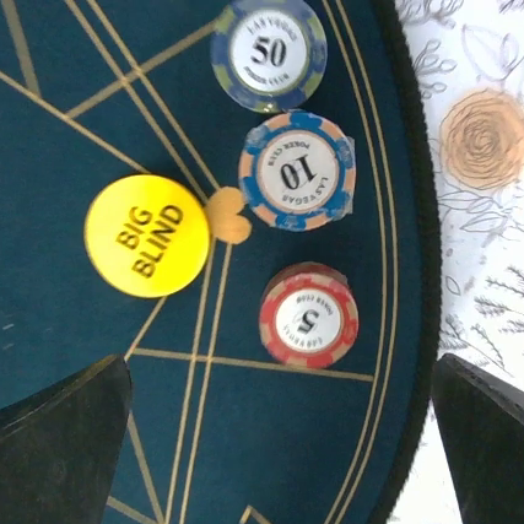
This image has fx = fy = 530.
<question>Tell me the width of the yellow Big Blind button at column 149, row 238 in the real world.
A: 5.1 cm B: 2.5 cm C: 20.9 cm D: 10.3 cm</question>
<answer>A: 5.1 cm</answer>
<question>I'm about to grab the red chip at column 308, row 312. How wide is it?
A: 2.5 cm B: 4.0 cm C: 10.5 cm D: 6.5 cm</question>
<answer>B: 4.0 cm</answer>
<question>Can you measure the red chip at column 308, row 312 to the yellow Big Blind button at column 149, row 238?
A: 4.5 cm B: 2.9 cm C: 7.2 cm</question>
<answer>C: 7.2 cm</answer>
